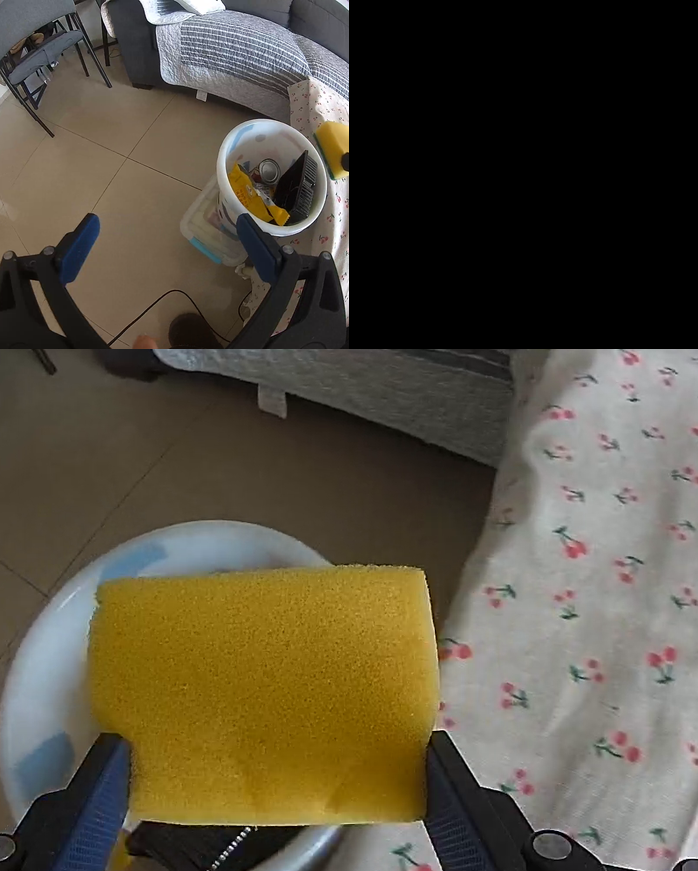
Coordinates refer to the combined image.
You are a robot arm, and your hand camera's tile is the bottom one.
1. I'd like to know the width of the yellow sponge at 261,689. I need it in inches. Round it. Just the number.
3
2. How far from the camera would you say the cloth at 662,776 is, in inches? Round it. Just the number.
6
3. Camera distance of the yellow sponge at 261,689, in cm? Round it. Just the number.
11
